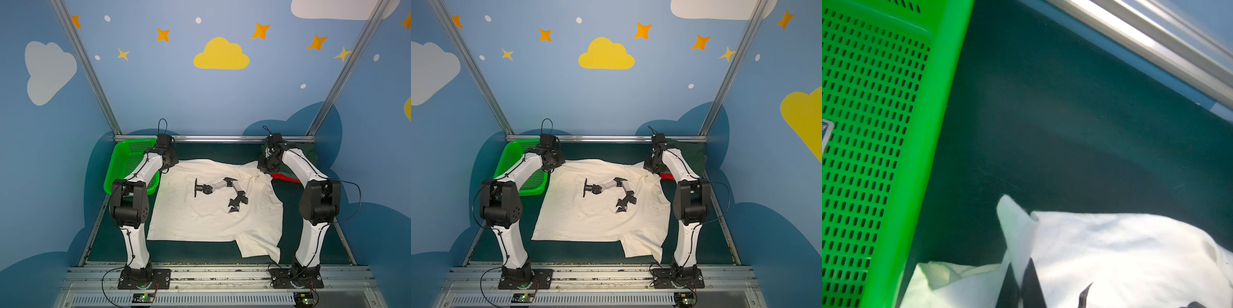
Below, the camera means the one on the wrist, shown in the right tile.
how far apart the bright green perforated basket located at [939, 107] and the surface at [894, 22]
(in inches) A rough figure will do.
7in
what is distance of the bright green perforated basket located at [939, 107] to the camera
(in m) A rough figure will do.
0.10m
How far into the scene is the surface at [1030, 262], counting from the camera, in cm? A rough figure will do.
9cm
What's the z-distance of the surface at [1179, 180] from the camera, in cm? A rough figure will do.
28cm
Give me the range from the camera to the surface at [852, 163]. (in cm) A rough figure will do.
16cm
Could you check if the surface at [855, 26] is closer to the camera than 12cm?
no
